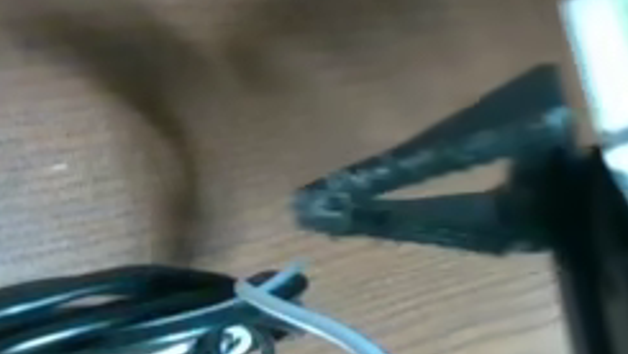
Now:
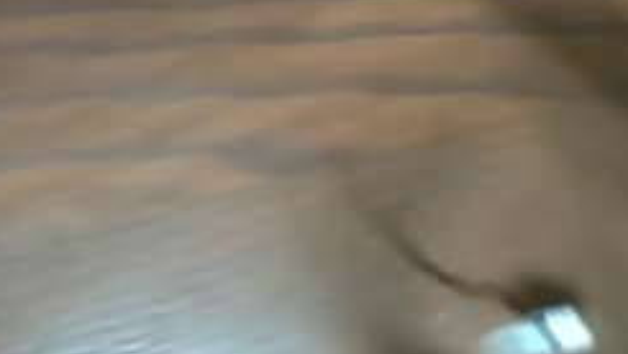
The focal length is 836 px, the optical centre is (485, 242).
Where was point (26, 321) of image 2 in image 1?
out of view
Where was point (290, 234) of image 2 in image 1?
out of view
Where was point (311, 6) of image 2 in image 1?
out of view
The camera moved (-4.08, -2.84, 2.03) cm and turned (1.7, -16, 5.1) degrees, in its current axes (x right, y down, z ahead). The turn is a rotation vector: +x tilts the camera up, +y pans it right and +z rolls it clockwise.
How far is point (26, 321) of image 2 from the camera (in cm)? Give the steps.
Same point in image 1: out of view, so can't triangulate
Estimated depth ≈ 20.5 cm
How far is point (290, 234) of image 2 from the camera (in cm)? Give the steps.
Same point in image 1: out of view, so can't triangulate
Estimated depth ≈ 23.2 cm
